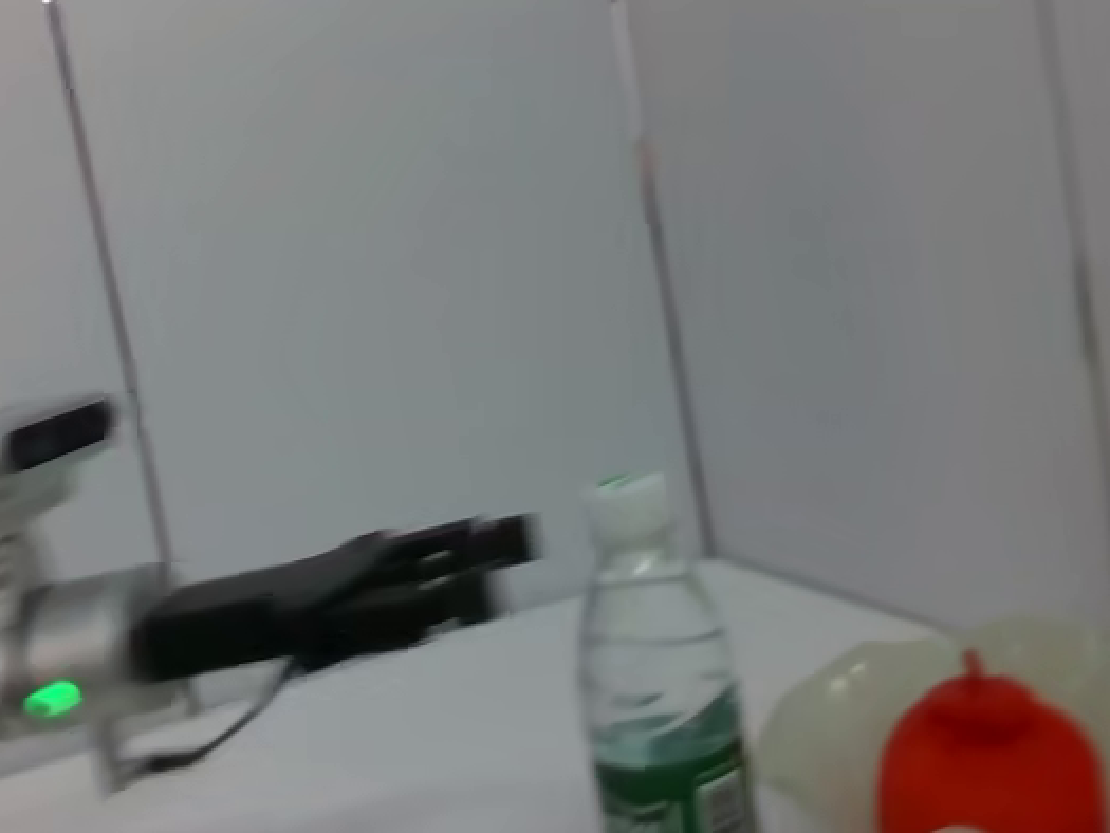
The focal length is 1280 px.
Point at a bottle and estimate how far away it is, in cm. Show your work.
Pixel: (658, 686)
Endpoints: (578, 668), (729, 649)
Apparent size = √((729 − 578)² + (668 − 649)²) = 152 px
True size ≈ 5.6 cm
Depth = focal length × true size / apparent size = 1280 × 5.6 / 152 = 47.2 cm
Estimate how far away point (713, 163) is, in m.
0.892
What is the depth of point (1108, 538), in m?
0.627
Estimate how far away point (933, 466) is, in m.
0.738
